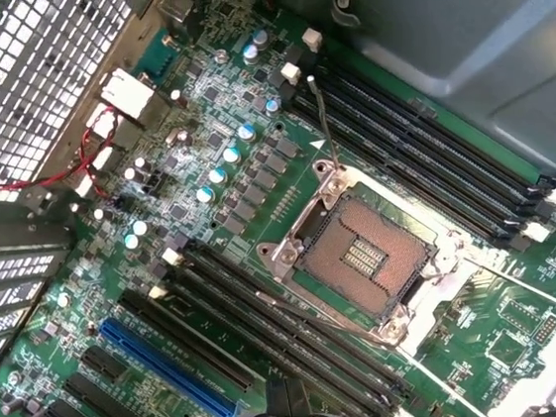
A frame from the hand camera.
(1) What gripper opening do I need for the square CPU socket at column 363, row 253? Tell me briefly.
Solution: About 5.8 cm across.
